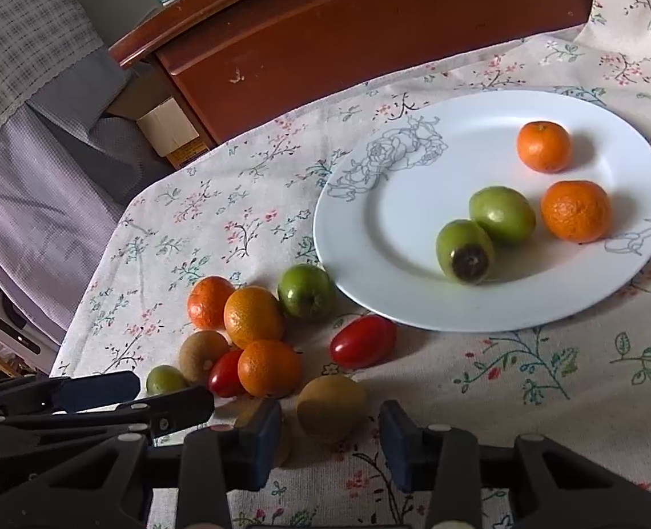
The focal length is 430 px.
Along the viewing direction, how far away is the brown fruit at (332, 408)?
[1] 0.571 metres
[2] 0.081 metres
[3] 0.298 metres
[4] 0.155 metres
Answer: [4] 0.155 metres
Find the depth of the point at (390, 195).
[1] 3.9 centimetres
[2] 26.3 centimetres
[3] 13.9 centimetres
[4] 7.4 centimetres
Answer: [2] 26.3 centimetres
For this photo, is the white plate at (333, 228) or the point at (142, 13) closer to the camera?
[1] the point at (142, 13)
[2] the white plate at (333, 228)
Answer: [2] the white plate at (333, 228)
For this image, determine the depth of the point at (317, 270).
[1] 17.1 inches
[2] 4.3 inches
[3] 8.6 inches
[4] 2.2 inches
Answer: [3] 8.6 inches
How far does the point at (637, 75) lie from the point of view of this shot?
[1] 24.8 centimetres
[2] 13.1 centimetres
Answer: [1] 24.8 centimetres
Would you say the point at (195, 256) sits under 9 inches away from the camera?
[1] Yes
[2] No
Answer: [2] No
